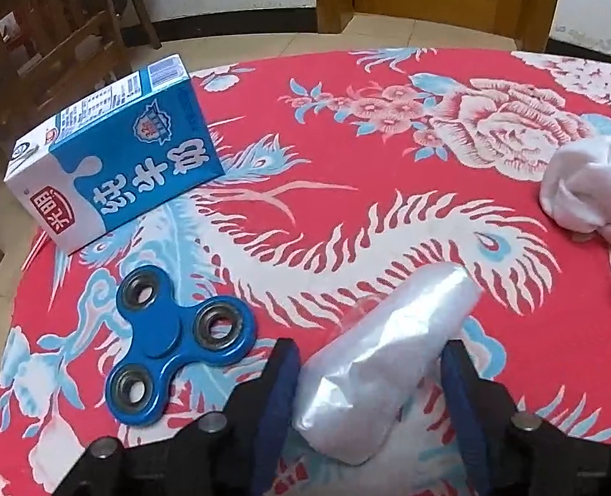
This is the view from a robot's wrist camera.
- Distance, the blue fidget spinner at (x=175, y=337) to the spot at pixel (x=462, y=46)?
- 165.8 cm
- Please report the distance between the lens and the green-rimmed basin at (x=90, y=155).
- I don't see the green-rimmed basin anywhere in the frame.
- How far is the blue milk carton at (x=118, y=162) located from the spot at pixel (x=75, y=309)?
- 7.7 cm
